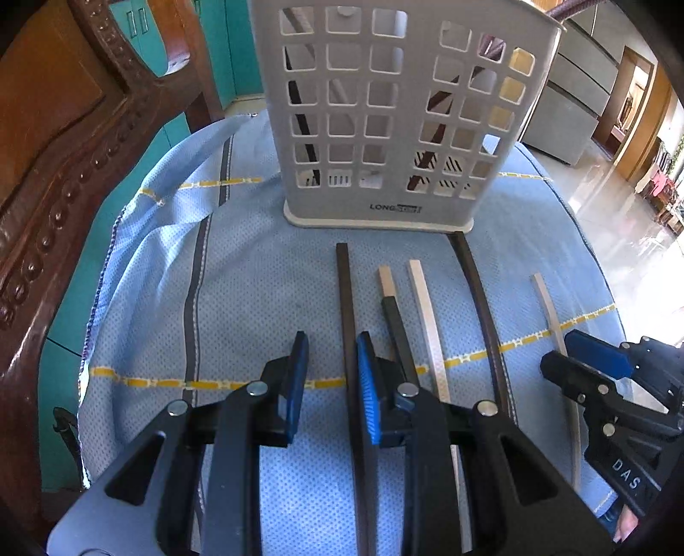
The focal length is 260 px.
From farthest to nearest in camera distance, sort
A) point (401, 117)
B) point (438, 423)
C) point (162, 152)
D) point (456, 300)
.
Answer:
point (162, 152)
point (456, 300)
point (401, 117)
point (438, 423)

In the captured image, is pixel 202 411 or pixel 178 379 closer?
pixel 202 411

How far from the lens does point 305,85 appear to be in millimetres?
91

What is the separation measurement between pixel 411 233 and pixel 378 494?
0.15 meters

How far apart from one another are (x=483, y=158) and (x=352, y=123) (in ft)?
0.24

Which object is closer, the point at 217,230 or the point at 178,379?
the point at 178,379

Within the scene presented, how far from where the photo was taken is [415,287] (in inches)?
5.51

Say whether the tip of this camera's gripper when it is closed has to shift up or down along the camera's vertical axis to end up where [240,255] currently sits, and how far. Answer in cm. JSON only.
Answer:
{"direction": "up", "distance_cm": 4.7}

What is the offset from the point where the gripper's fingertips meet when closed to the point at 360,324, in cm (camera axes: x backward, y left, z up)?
(-0.2, -1.5, 1.0)

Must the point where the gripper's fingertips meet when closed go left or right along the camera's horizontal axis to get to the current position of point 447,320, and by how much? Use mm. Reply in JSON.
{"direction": "right", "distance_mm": 64}

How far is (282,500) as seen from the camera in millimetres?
85

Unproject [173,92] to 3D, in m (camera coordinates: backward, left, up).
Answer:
(-0.139, 0.123, 0.143)

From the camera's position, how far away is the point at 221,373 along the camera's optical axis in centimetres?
11.4

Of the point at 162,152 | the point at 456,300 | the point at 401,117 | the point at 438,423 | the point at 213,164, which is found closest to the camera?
the point at 438,423

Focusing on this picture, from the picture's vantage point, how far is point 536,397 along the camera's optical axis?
4.17 inches

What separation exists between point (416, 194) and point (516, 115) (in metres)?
0.08

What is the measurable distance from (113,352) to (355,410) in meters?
0.13

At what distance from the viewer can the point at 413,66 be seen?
78 millimetres

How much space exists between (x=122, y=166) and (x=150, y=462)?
5.96 inches

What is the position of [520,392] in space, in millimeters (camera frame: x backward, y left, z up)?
(-109, -107, -66)

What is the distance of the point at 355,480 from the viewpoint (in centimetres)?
9.3

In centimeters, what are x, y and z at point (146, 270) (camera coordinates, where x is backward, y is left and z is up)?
(-13.8, 11.8, 0.3)

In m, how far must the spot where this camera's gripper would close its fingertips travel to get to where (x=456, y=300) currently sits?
0.08

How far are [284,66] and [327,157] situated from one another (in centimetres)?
5.3

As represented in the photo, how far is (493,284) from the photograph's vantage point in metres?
0.14

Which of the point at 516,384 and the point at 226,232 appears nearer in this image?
the point at 516,384

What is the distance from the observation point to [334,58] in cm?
7.9
